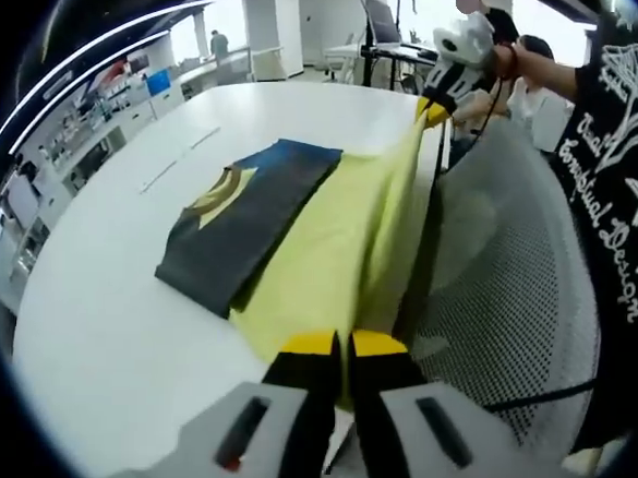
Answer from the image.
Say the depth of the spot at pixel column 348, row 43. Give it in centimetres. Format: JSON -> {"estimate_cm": 231.1}
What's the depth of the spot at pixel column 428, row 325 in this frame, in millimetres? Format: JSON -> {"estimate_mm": 196}
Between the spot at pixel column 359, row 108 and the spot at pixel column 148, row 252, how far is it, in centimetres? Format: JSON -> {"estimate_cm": 59.2}
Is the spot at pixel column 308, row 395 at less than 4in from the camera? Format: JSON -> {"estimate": true}
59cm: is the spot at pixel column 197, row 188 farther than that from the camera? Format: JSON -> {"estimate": false}
